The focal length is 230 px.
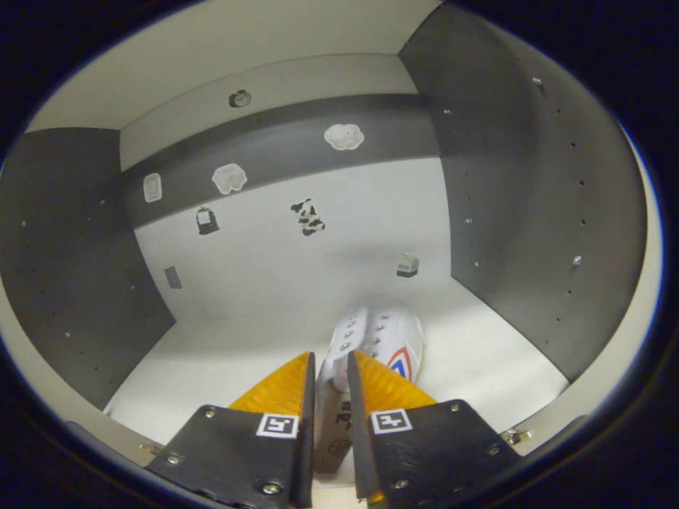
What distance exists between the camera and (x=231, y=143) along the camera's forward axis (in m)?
0.245

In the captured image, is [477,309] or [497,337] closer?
[497,337]

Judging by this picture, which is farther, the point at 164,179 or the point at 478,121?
the point at 164,179

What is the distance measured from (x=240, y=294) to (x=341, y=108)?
338 millimetres

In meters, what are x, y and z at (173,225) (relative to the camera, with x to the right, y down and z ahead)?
(-0.247, -0.052, 0.271)

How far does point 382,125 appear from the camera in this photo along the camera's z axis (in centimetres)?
25.4

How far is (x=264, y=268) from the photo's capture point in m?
0.306

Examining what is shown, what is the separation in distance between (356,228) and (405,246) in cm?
7.7

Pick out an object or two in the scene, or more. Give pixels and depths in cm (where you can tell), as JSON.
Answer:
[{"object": "shelf", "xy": [210, 354], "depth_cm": 22.7}, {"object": "shoe", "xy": [376, 339]}]

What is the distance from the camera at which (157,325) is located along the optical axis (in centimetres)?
26.9

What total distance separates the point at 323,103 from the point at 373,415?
34.5 cm

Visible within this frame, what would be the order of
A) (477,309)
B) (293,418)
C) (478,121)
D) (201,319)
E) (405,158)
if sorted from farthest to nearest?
1. (201,319)
2. (405,158)
3. (477,309)
4. (478,121)
5. (293,418)

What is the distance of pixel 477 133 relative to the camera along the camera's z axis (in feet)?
0.563

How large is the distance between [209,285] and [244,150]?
0.763 ft

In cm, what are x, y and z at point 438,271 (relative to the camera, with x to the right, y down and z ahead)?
(15.5, 2.9, 33.0)

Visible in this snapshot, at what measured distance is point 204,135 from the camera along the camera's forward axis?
234 millimetres

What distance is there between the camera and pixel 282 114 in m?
0.239

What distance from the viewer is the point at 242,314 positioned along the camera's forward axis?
0.327m
